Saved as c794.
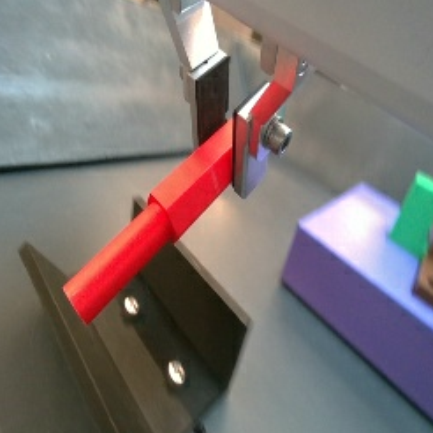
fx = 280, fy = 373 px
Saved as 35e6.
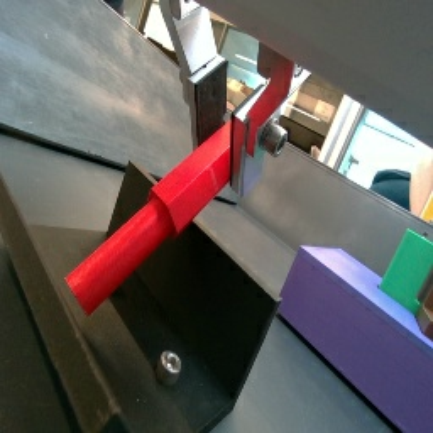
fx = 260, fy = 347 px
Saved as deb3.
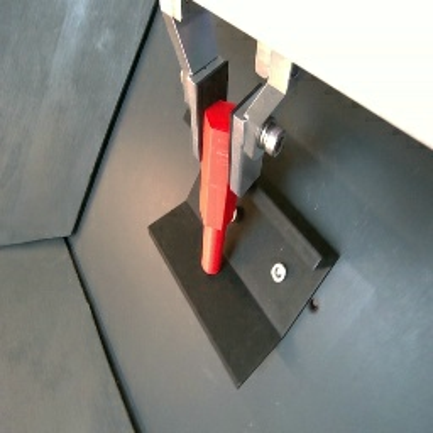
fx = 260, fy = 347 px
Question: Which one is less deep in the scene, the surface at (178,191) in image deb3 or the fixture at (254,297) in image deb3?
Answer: The fixture at (254,297) in image deb3

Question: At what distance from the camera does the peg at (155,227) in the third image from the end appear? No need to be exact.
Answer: 0.12 m

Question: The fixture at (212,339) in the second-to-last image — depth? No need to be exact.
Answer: 0.13 m

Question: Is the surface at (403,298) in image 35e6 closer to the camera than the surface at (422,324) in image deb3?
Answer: No

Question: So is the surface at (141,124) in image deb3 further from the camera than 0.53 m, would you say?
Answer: No

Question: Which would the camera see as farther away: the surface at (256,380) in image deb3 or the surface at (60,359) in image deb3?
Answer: The surface at (60,359) in image deb3

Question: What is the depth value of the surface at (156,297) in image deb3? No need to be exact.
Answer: 0.27 m

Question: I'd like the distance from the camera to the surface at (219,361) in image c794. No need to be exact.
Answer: 0.18 m

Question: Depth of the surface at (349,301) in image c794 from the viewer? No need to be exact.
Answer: 0.24 m

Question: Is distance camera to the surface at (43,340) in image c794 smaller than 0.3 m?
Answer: Yes

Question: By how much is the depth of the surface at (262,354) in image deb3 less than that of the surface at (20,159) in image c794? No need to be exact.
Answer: 0.11 m

